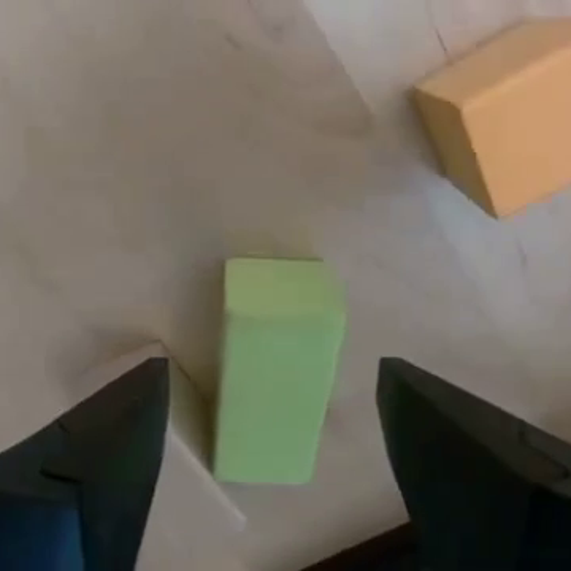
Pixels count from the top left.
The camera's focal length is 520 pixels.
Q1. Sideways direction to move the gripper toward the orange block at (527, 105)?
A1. right

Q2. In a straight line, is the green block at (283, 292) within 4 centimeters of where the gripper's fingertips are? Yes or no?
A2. Yes

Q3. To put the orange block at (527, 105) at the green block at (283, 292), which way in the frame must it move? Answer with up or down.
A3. down

